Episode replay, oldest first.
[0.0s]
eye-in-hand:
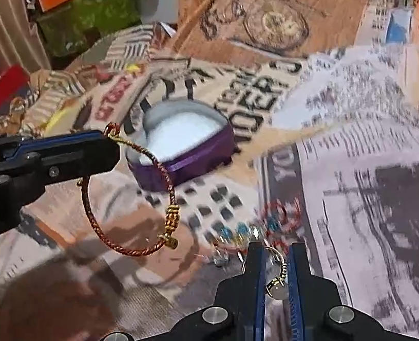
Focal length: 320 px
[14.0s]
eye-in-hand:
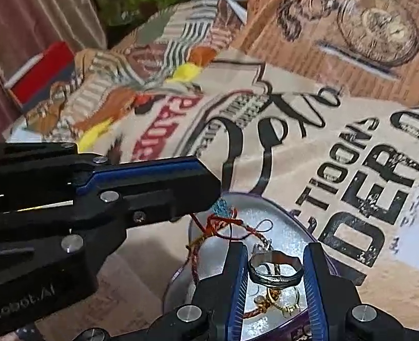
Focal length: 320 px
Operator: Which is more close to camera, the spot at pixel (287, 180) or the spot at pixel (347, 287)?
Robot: the spot at pixel (347, 287)
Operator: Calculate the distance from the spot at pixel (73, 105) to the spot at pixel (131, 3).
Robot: 33.6 inches
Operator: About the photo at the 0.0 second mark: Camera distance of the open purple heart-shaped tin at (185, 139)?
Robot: 11.9 inches
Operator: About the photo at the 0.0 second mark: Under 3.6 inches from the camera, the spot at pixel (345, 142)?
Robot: no
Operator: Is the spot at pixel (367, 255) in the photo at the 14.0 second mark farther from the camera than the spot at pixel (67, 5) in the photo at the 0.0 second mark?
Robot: no
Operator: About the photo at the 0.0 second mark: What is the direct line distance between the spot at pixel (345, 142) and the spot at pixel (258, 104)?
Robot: 5.3 inches
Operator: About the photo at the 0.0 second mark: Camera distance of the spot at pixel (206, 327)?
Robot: 2.9 inches
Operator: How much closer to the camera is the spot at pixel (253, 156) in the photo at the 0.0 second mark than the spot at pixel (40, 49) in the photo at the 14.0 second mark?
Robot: 47.0 inches
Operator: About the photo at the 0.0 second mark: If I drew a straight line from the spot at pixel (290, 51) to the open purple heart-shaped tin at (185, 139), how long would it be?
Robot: 14.1 inches
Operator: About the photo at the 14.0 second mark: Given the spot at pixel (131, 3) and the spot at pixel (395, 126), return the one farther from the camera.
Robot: the spot at pixel (131, 3)
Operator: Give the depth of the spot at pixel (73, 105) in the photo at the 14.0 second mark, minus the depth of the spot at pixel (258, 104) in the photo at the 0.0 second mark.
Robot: 17.1 inches
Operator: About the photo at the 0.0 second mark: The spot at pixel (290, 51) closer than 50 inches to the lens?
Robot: yes
